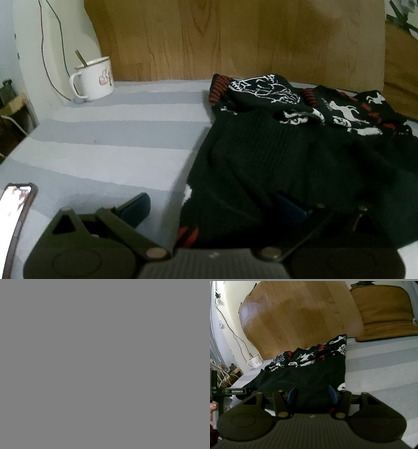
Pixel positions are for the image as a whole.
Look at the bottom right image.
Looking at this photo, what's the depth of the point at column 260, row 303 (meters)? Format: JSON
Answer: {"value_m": 0.410}
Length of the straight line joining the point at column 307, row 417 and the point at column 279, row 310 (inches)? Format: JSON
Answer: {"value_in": 20.7}
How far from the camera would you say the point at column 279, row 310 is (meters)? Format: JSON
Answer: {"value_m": 0.421}
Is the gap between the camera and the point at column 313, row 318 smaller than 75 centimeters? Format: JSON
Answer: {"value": true}
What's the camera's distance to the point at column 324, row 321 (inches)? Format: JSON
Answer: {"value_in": 16.0}
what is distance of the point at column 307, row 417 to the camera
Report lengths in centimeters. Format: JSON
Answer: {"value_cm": 5.6}
